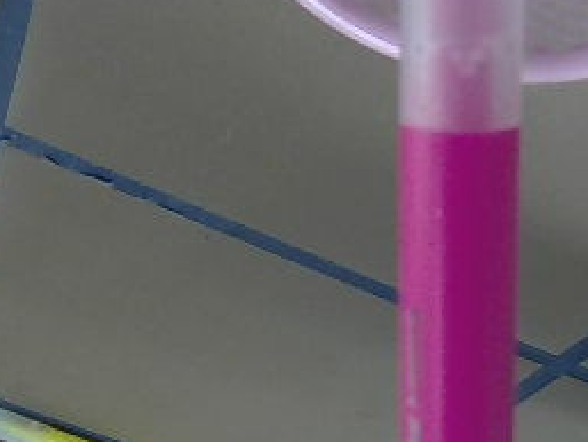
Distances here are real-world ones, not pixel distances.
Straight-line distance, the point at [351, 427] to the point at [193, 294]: 12 centimeters.
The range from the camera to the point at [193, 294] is 45 centimeters.
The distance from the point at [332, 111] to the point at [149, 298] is 16 centimeters.
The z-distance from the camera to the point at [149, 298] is 46 centimeters.
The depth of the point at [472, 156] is 13 centimeters.
